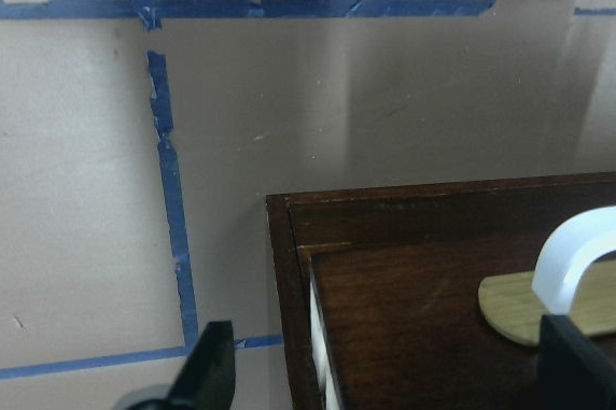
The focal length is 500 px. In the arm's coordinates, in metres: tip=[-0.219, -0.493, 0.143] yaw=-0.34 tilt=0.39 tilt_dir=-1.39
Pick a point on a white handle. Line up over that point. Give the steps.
White handle: pixel (595, 232)
Spot straight below the gripper: (312, 139)
Error right in the picture: about 0.088 m
Error up in the picture: about 0.011 m, after correcting for the viewing angle (in raw pixels, the point is below the landing spot)
Picture right, in the arm's axes = (cos(yaw), sin(yaw)) = (cos(-0.34), sin(-0.34)) = (0.943, -0.333)
Picture up, in the arm's axes = (-sin(yaw), cos(yaw)) = (0.333, 0.943)
Move = error right * picture right + error up * picture up = 0.088 * (0.943, -0.333) + 0.011 * (0.333, 0.943) = (0.087, -0.019) m
New position = tip + move = (-0.219, -0.493) + (0.087, -0.019) = (-0.132, -0.512) m
Length of the move = sqrt(0.087^2 + (-0.019)^2) = 0.089 m
Lined up before moving (within 0.02 m)? 0.089 >= 0.02, so no
